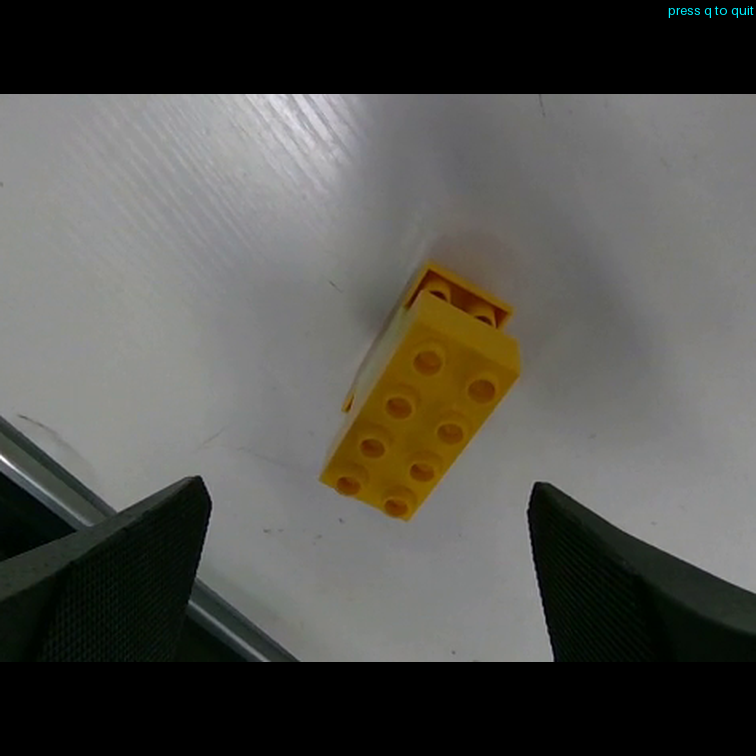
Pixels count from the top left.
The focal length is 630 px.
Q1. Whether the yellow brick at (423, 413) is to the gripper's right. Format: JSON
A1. {"result": true}

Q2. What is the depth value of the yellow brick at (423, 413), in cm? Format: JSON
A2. {"result_cm": 17.2}

